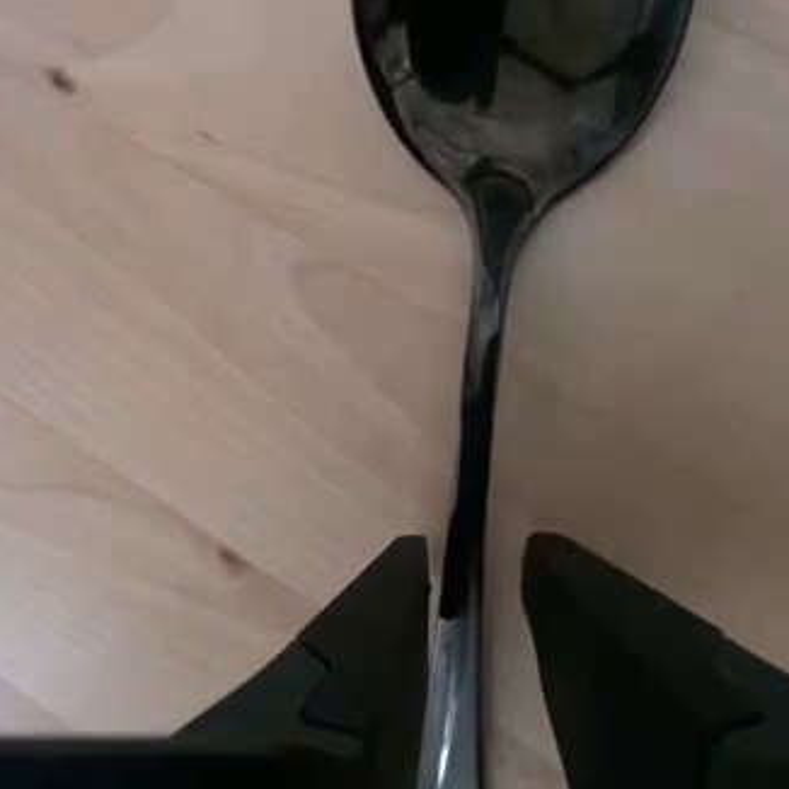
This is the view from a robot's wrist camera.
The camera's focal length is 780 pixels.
Query: I'd like to know the vertical offset, gripper frame, from my fingers' line to the spoon. Answer in a sentence.
Result: That's 61 millimetres up, gripper frame.
